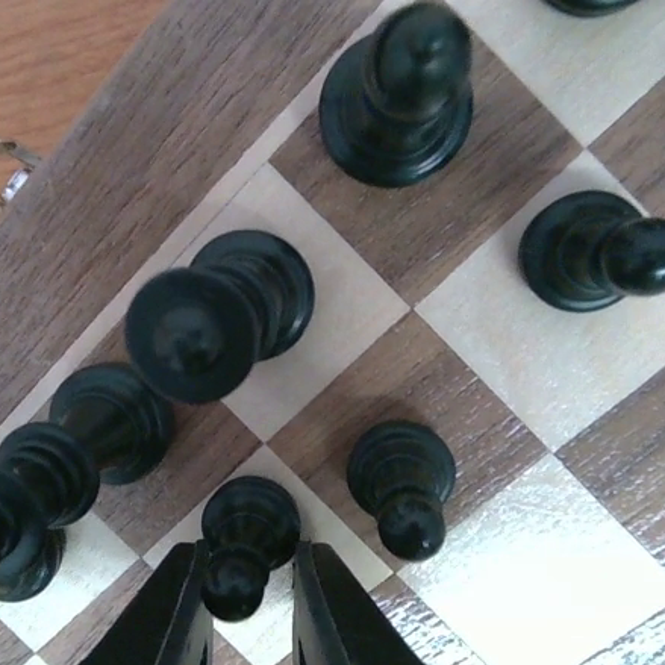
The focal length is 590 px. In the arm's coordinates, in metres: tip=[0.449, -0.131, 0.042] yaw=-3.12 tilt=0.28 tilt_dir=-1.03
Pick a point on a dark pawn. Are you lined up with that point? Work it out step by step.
Dark pawn: pixel (402, 465)
Going straight down, the gripper lands at: (254, 580)
Offset right in the picture ≈ 0.021 m
Offset up in the picture ≈ 0.023 m
Picture right, in the arm's axes = (cos(yaw), sin(yaw)) = (cos(-3.12), sin(-3.12)) = (-1.000, -0.022)
Picture up, in the arm's axes = (-sin(yaw), cos(yaw)) = (0.022, -1.000)
Move = offset right × picture right + offset up × picture up = 0.021 × (-1.000, -0.022) + 0.023 × (0.022, -1.000) = (-0.020, -0.023) m
Target = tip + move = (0.449, -0.131) + (-0.020, -0.023) = (0.429, -0.154) m
Distance to move = √((-0.020)² + (-0.023)²) = 0.030 m
Lined up (within 0.02 m)? 0.030 ≥ 0.02, so no
